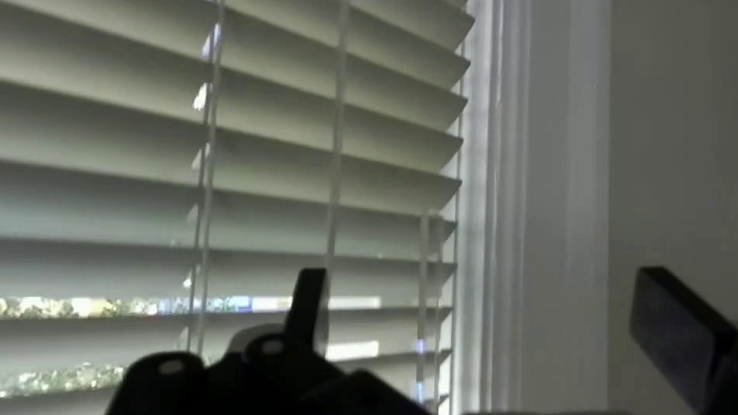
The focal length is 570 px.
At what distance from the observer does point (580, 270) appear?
1.017ft

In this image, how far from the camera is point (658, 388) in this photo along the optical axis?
1.265 feet

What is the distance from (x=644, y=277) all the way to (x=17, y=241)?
7.26 inches

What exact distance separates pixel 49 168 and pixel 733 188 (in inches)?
21.44

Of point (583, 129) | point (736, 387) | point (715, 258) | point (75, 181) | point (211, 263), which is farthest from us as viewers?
point (715, 258)

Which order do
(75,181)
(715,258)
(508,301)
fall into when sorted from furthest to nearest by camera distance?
(715,258)
(508,301)
(75,181)

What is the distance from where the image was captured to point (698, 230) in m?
0.458

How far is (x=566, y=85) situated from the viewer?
31.2 centimetres

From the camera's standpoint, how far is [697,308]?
130 millimetres

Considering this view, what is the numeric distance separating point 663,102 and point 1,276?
410mm

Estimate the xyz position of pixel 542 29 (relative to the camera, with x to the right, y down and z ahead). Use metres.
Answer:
(0.091, -0.093, 0.298)

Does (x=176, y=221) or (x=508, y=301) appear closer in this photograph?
(x=176, y=221)

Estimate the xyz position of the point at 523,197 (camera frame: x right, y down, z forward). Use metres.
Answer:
(0.077, -0.005, 0.281)

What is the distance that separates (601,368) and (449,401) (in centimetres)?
10.0

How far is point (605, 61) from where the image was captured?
1.100 feet

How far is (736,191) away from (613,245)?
10.50 inches

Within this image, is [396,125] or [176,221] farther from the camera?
[396,125]

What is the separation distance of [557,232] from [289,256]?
0.144 metres

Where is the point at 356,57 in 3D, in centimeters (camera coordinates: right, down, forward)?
(-0.6, -7.2, 27.4)

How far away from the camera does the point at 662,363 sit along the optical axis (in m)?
0.142

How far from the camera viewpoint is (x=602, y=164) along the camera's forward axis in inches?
12.86

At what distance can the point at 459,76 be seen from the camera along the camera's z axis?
287 millimetres

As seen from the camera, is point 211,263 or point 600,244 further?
point 600,244
